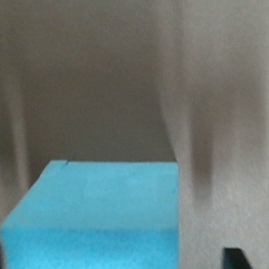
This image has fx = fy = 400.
<question>Which one's nearer, the spot at pixel x=79, y=84 or the light blue block at x=94, y=265?</question>
<answer>the light blue block at x=94, y=265</answer>
<question>please estimate depth for the spot at pixel x=208, y=208</question>
<answer>roughly 7.3 inches</answer>
<question>Measure the spot at pixel x=79, y=84 to the light blue block at x=94, y=265, straight line.</question>
<answer>roughly 3.2 inches</answer>
<question>What's the distance to the spot at pixel x=121, y=251 from the camera position?</question>
<answer>roughly 4.8 inches</answer>
<question>Can you tell how far the spot at pixel x=239, y=31 is from the camera?</question>
<answer>roughly 6.4 inches</answer>
<question>Please report the distance between the lens and the spot at pixel x=267, y=94.</question>
<answer>roughly 6.7 inches</answer>
<question>Which is closest to the camera between the spot at pixel x=78, y=228 and the spot at pixel x=65, y=7?</question>
<answer>the spot at pixel x=78, y=228</answer>
